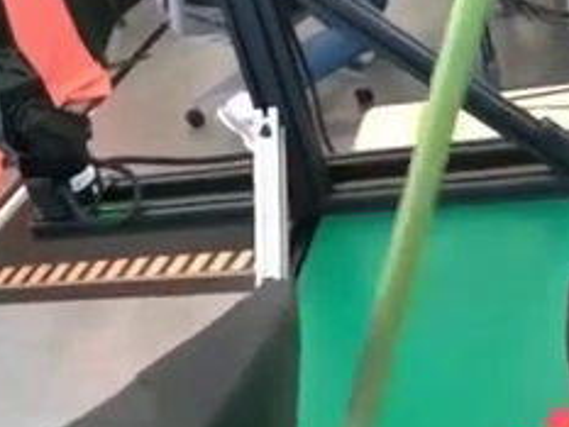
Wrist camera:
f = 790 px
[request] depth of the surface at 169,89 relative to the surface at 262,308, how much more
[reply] 3.081 m
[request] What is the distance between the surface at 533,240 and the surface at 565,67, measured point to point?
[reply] 1.830 m
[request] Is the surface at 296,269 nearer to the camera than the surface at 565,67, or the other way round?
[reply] the surface at 296,269
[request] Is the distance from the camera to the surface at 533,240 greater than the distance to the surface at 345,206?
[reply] no
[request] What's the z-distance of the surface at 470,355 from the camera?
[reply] 0.485 m
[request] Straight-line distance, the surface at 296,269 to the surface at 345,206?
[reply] 0.075 m
